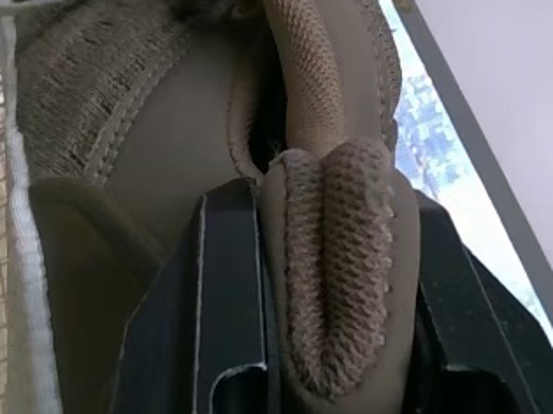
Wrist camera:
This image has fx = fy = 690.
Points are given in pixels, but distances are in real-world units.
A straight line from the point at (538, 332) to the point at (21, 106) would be 0.094m long.
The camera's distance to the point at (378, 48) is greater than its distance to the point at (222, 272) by 0.035m.
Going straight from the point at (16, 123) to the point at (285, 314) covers 0.075m.
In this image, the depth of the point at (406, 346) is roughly 0.064m.
